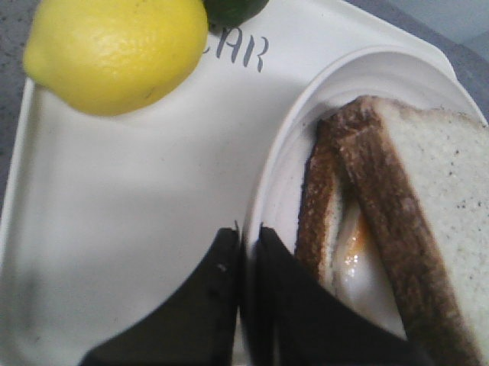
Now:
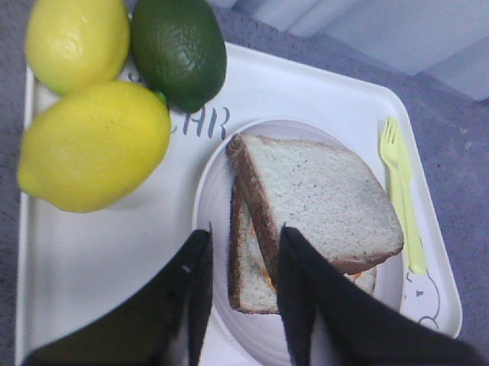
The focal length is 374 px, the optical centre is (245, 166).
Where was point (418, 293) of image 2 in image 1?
hidden
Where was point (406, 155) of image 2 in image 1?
hidden
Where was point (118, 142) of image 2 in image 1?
[148, 24]
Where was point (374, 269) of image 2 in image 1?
hidden
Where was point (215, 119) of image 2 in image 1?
[253, 48]
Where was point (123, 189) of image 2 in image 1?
[148, 89]
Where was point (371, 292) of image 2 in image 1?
hidden
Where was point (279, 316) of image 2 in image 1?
hidden
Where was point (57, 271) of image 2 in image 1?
[62, 182]
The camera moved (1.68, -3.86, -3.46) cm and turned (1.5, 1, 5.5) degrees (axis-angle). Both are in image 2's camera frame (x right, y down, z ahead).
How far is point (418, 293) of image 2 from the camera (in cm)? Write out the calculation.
Match in image 1: hidden, so can't triangulate
Depth ≈ 36.3 cm
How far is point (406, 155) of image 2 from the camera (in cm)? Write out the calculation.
Match in image 1: hidden, so can't triangulate
Depth ≈ 41.5 cm
